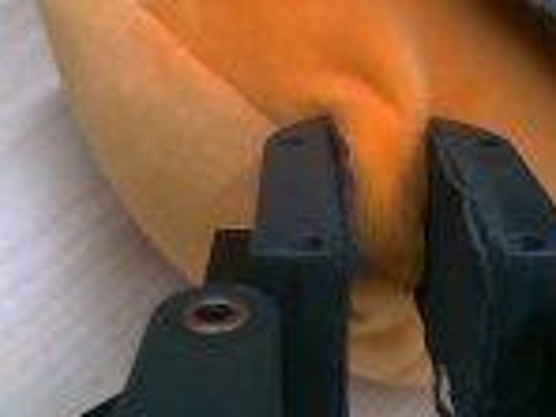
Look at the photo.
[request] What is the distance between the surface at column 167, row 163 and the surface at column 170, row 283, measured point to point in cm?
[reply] Roughly 6.2 centimeters.
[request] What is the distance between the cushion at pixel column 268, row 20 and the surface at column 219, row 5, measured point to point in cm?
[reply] Roughly 0.7 centimeters.
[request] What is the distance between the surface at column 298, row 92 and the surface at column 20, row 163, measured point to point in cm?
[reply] Roughly 9.4 centimeters.
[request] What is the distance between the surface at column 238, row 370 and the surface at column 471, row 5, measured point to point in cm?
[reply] Roughly 5.7 centimeters.
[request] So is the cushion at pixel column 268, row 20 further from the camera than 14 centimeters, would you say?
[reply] nope
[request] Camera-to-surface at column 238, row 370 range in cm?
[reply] 6.5 centimeters from the camera.
